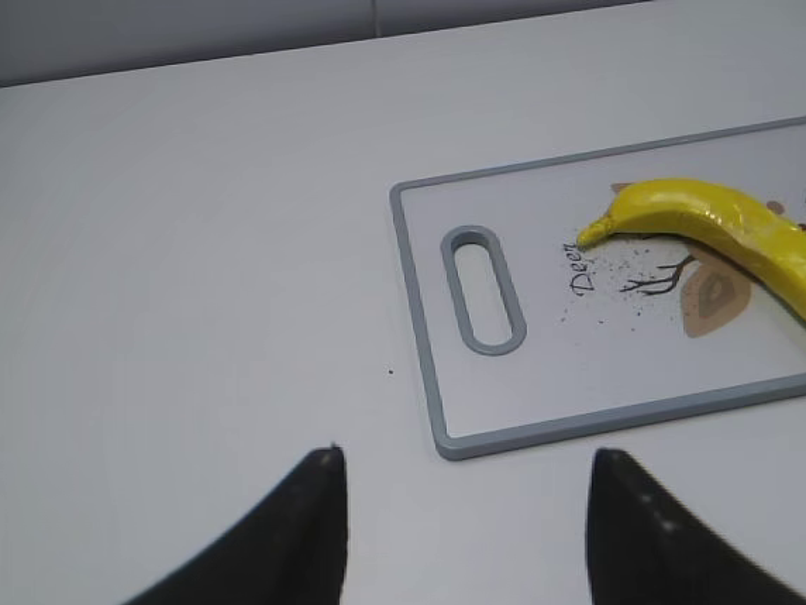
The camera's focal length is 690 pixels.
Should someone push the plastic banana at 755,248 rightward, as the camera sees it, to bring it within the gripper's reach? no
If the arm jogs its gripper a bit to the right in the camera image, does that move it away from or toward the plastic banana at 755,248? toward
